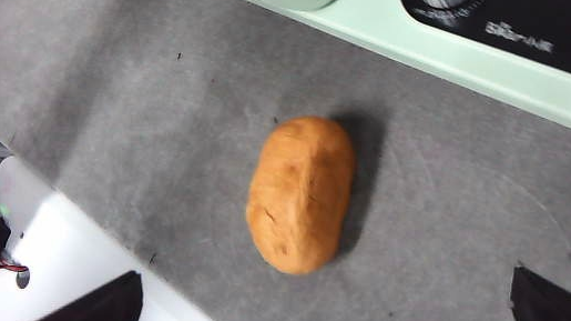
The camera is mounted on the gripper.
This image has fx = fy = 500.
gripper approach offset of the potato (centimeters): 15
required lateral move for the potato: left
